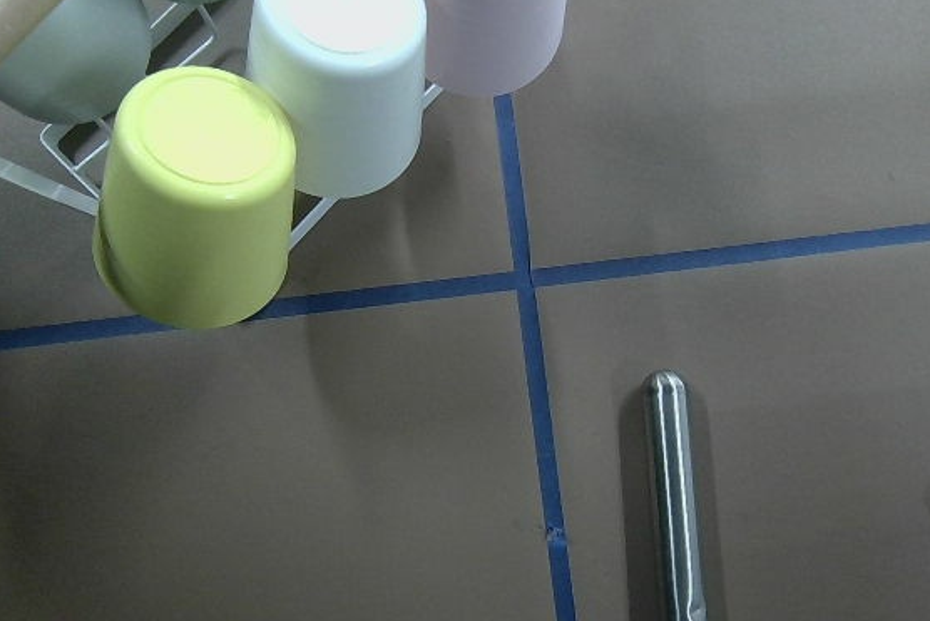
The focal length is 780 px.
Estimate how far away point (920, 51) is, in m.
0.425
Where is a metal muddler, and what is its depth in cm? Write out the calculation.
Position in the image: (666, 394)
Endpoints: (660, 552), (700, 549)
Size in the image = sqrt((700 - 660)^2 + (552 - 549)^2) = 40 px
Real size ≈ 2.0 cm
Depth = focal length * real size / size in the image = 780 * 2.0 / 40 = 39.0 cm
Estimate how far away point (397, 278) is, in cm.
40.7
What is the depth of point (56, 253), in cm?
40.2
